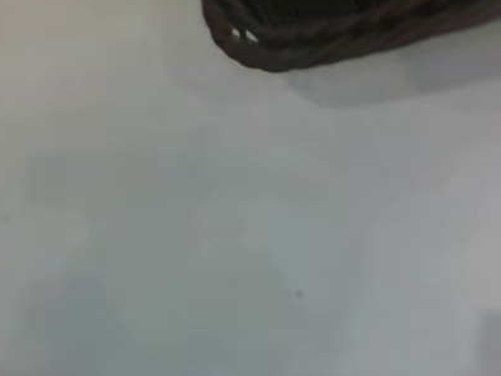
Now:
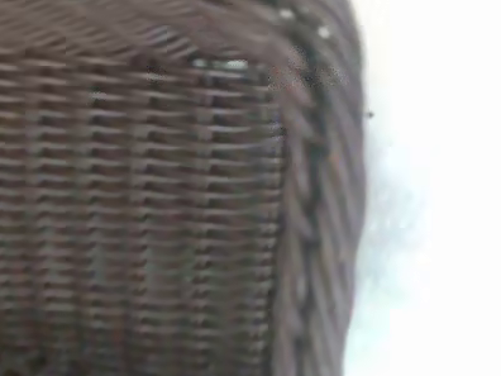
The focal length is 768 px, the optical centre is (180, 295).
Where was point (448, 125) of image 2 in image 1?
out of view
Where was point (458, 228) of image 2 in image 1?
out of view
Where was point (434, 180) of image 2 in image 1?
out of view
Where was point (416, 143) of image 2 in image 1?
out of view
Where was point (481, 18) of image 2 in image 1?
out of view
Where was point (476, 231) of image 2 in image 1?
out of view
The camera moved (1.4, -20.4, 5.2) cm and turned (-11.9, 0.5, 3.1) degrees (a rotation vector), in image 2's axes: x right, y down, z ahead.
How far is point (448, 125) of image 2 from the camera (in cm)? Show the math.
In image 1: out of view, so can't triangulate
Estimated depth: about 25.2 cm
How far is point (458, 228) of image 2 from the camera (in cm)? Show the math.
In image 1: out of view, so can't triangulate
Estimated depth: about 26.0 cm
